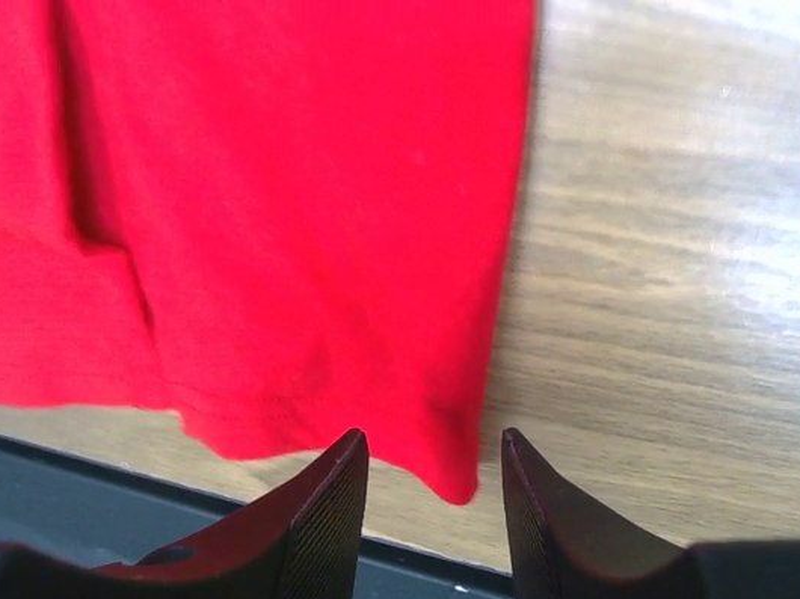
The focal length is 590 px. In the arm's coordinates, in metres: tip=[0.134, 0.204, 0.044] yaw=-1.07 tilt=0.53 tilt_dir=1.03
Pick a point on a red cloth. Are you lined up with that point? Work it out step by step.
Red cloth: at (242, 204)
Where the gripper would land: (462, 394)
Offset right in the image: about -0.064 m
Offset up in the image: about 0.053 m
Image right, in the arm's axes = (cos(yaw), sin(yaw)) = (cos(-1.07), sin(-1.07)) = (0.480, -0.877)
Image up, in the arm's axes = (-sin(yaw), cos(yaw)) = (0.877, 0.480)
Move = offset right * image right + offset up * image up = -0.064 * (0.480, -0.877) + 0.053 * (0.877, 0.480) = (0.016, 0.082) m
Goal = tip + move = (0.134, 0.204) + (0.016, 0.082) = (0.150, 0.286) m
Distance to move = sqrt(0.016^2 + 0.082^2) = 0.084 m
Lined up (within 0.02 m)? 0.084 >= 0.02, so no
